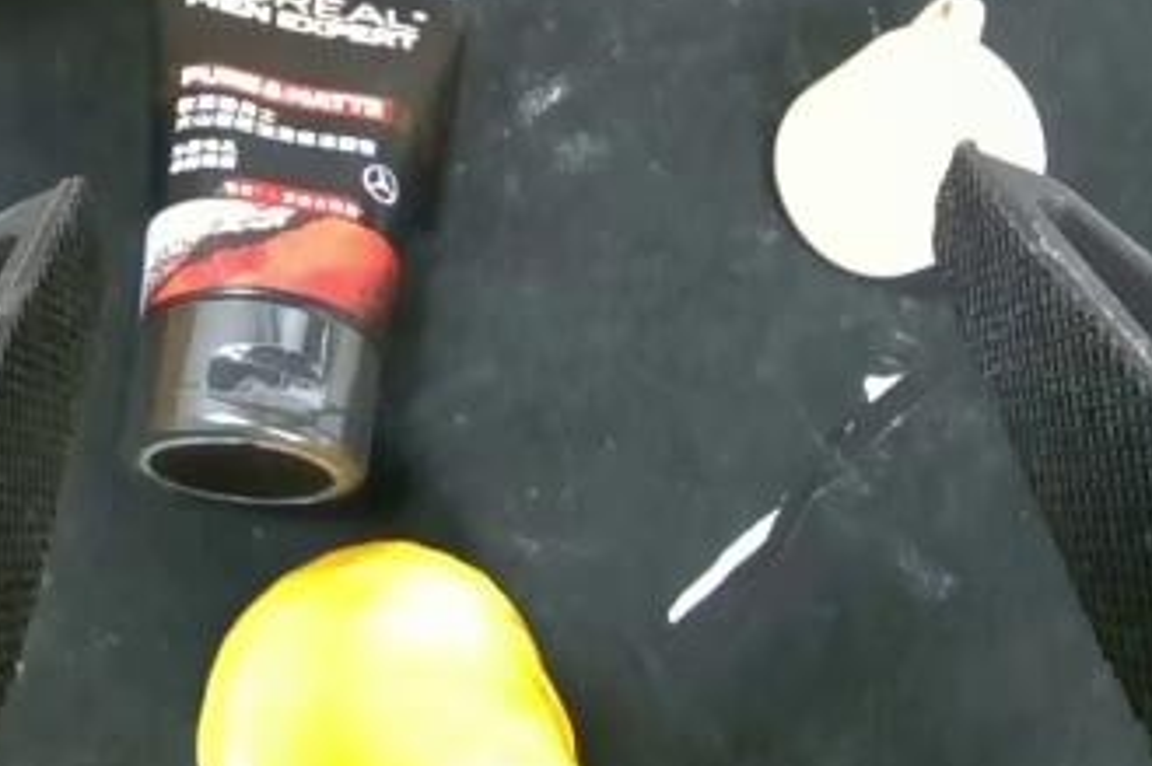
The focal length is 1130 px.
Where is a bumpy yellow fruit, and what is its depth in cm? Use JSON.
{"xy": [383, 718], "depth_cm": 18.4}
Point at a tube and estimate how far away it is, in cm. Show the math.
Location: (302, 85)
Endpoints: (151, 218), (399, 263)
Size in the image = sqrt((399 - 151)**2 + (263 - 218)**2) = 252 px
Real size ~ 5.1 cm
Distance from the camera = focal length * real size / size in the image = 1130 * 5.1 / 252 = 22.9 cm
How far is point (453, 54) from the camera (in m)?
0.282
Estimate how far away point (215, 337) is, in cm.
20.9
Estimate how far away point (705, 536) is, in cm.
27.0
